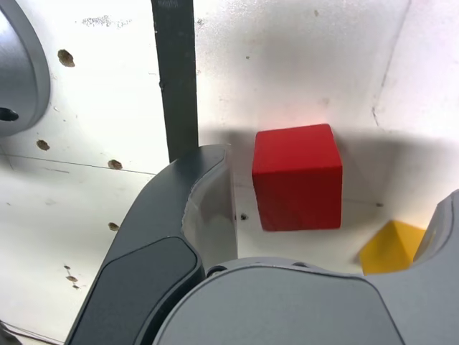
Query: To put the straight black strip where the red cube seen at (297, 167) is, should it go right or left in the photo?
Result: Right.
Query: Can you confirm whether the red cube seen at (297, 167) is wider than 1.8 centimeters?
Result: Yep.
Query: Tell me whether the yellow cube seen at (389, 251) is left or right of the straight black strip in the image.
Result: Right.
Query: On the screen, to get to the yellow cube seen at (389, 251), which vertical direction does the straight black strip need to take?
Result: Down.
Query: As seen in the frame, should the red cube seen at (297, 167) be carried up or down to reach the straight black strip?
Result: Up.
